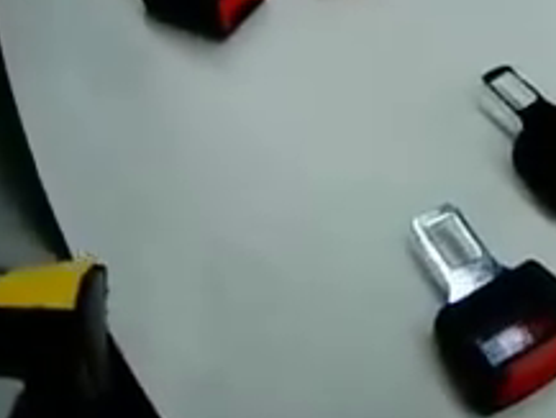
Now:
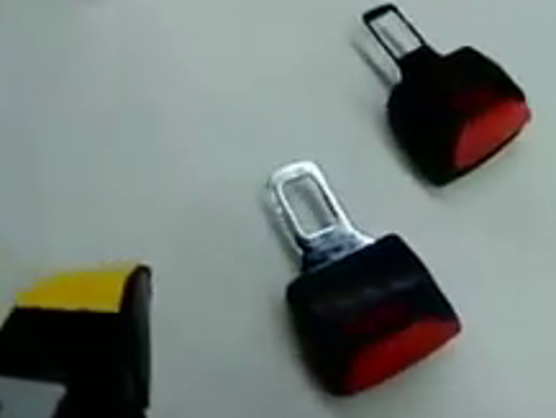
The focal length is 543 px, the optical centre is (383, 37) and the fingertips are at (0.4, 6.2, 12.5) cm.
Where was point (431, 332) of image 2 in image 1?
out of view
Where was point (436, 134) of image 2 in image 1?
out of view
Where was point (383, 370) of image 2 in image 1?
[527, 385]
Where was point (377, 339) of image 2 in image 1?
[520, 357]
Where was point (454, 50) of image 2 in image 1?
out of view
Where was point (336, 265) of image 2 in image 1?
[479, 292]
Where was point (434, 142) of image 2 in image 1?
out of view
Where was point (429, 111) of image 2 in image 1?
[550, 155]
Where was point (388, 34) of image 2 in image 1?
[507, 91]
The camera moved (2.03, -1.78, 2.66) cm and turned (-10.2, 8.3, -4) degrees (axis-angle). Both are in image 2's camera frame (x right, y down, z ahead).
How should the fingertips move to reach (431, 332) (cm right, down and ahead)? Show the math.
Match in image 1: out of view, so can't triangulate
Depth by eye ≈ 16.5 cm
Right of the camera ≈ 1.6 cm
Down from the camera ≈ 10.0 cm
Offset = (right, down, depth) − fingertips = (1.6, 10.0, 16.5) − (0.4, 6.2, 12.5) = (1.2, 3.8, 4.0) cm
Between the fingers? no
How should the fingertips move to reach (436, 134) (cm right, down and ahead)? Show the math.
Match in image 1: out of view, so can't triangulate
Depth by eye ≈ 21.4 cm
Right of the camera = (x − centre x) × depth ÷ focal length = (436 − 383) × 21.4 ÷ 543 = 2.1 cm
Down from the camera = (y − centre y) × depth ÷ focal length = (134 − 37) × 21.4 ÷ 543 = 3.8 cm
Offset = (right, down, depth) − fingertips = (2.1, 3.8, 21.4) − (0.4, 6.2, 12.5) = (1.7, -2.4, 8.9) cm
Between the fingers? no
